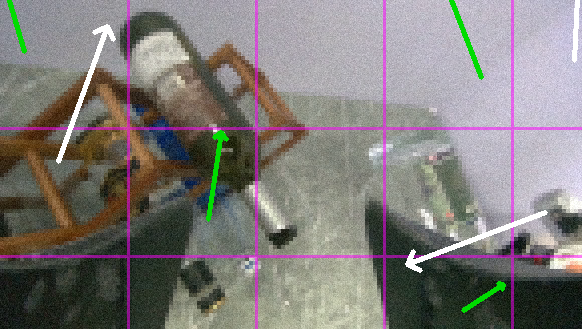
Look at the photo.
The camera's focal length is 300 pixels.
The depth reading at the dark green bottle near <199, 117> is 0.29 metres.
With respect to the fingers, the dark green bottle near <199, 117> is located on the left.
